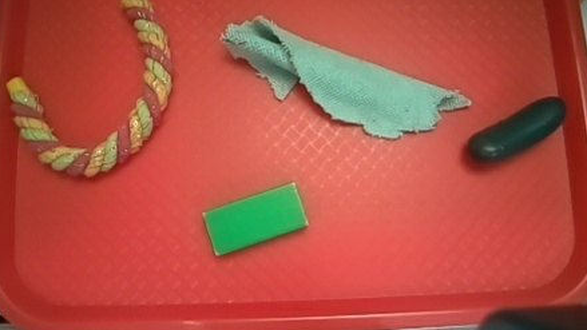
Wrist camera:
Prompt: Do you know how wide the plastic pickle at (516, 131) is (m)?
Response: Best guess: 0.024 m.

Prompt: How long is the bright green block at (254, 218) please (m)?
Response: close to 0.062 m

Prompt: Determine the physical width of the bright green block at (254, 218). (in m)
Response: Something like 0.030 m.

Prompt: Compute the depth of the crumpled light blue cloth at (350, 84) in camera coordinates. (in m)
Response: Close to 0.290 m.

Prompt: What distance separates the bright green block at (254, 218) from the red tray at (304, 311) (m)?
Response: Straight line: 0.067 m.

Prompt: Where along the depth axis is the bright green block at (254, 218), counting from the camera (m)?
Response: Around 0.280 m.

